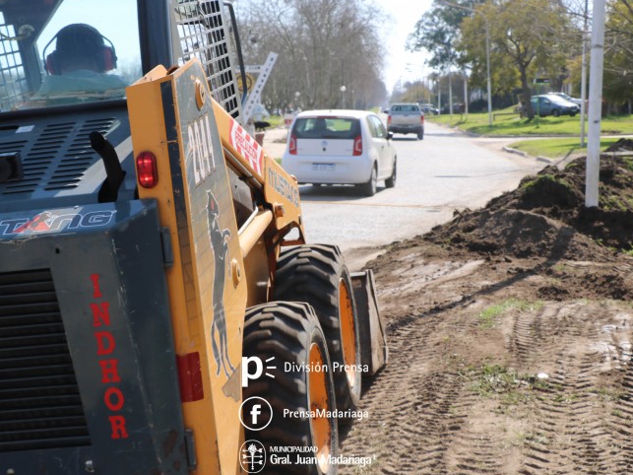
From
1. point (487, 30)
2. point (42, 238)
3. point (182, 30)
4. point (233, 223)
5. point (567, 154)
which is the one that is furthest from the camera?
point (487, 30)

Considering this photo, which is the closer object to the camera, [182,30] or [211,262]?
[211,262]

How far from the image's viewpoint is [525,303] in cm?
816

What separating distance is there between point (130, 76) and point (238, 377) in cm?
165

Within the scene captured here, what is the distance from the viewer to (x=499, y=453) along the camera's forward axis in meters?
4.86

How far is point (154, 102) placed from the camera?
2998 millimetres

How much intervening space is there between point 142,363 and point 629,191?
1422 cm

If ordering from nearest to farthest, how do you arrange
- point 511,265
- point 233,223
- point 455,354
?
point 233,223, point 455,354, point 511,265

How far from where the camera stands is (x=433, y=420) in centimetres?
539

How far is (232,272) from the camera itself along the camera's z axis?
3662mm

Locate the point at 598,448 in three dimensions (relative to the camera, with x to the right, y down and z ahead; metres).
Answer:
(1.56, 1.17, 4.87)

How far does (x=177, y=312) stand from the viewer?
3045mm

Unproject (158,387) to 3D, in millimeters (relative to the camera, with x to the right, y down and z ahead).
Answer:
(-554, 524, 3049)

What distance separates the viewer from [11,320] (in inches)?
120

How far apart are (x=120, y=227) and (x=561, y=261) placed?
7.77m

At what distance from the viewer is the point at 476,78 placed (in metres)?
74.4

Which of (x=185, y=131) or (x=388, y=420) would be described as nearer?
(x=185, y=131)

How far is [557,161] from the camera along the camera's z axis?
26.6m

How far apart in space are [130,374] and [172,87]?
1013 millimetres

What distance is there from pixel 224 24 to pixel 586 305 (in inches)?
174

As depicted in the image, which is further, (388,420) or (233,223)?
(388,420)

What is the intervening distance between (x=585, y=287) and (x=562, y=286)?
0.22 meters

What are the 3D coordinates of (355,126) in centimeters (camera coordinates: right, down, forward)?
(82, -231, 1818)
